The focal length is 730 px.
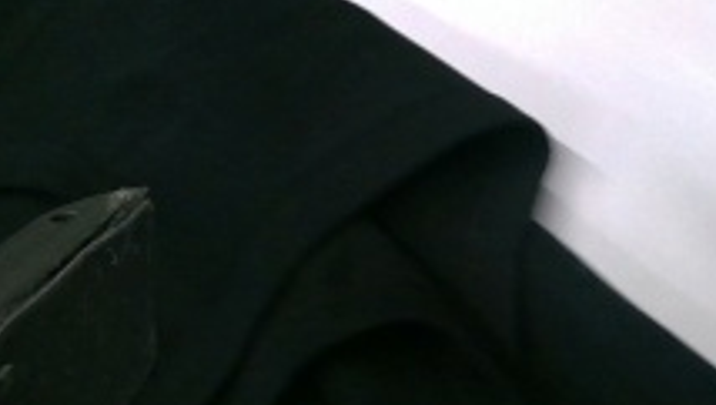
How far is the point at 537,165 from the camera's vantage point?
20.0 centimetres

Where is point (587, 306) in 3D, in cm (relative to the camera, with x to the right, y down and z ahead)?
(5.8, 2.6, 18.1)

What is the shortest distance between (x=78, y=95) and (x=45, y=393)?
0.209 m

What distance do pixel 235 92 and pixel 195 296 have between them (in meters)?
0.065

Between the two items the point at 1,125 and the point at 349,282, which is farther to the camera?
the point at 1,125

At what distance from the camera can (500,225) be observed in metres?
0.194

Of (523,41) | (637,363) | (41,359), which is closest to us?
(41,359)

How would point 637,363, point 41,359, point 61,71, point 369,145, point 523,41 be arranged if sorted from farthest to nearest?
point 61,71, point 523,41, point 369,145, point 637,363, point 41,359

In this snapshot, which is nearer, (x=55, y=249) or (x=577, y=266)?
(x=55, y=249)

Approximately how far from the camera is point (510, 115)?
19.3 centimetres

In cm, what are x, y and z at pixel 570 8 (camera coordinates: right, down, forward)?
(7.3, -6.6, 24.0)

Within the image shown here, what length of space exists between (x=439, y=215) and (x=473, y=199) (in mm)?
10

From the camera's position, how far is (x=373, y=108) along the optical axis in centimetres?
20.6

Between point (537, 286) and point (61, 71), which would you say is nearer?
point (537, 286)

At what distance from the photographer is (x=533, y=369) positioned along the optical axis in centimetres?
17.7

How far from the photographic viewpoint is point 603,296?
0.593 ft

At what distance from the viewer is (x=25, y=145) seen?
26.7 cm

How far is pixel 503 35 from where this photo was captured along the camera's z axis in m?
0.242

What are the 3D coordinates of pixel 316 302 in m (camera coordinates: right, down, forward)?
(-0.009, 0.024, 0.177)

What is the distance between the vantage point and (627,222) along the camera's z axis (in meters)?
0.196

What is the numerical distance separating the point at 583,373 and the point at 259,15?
0.506ft

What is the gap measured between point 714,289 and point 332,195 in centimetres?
10.1
